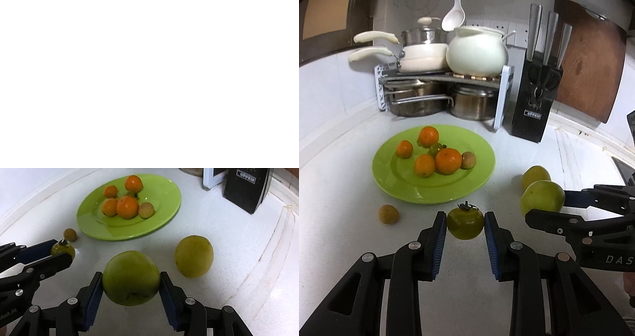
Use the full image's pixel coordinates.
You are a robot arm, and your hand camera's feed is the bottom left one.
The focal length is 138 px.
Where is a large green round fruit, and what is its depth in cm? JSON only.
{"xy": [131, 278], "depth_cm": 9.5}
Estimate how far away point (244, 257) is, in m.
0.151
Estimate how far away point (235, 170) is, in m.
0.183
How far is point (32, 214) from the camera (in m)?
0.411
